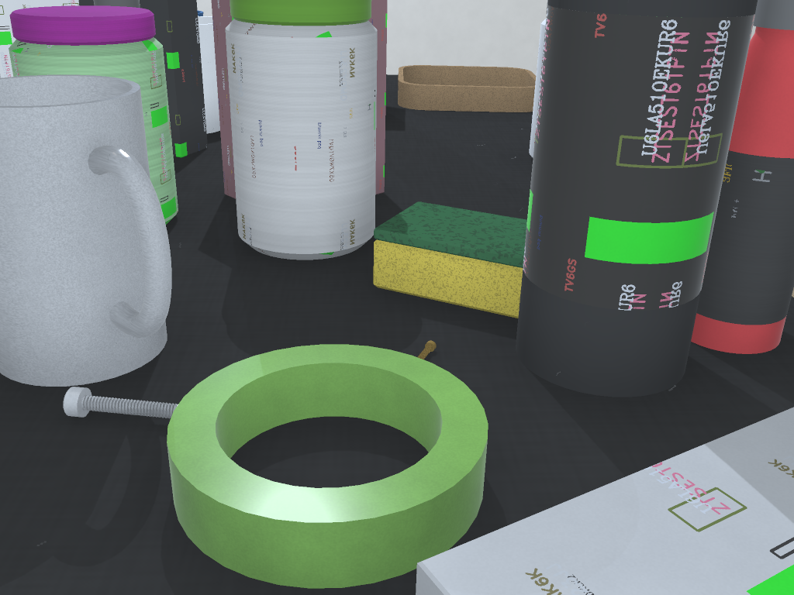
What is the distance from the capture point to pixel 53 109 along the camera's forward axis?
28.8cm

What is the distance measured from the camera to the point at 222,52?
0.529 metres

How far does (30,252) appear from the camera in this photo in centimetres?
30.6

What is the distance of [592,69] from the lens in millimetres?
288

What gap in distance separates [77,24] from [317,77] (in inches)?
5.34

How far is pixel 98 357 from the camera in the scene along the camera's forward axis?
1.086 feet

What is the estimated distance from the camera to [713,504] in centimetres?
21.3

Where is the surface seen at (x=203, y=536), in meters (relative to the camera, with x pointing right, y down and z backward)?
(-0.058, 0.072, -0.241)

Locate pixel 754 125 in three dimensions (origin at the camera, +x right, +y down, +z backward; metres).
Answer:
(0.148, -0.072, -0.332)

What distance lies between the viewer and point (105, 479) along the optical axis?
10.86 inches

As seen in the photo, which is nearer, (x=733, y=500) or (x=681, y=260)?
(x=733, y=500)

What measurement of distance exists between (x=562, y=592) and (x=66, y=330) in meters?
0.226

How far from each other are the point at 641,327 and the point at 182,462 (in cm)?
18.4

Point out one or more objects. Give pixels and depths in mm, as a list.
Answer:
- tray (466, 94): 867 mm

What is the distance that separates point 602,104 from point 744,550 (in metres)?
0.161

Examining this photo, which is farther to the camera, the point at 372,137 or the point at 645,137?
the point at 372,137

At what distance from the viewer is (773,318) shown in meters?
0.365

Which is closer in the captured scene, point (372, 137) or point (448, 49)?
point (372, 137)
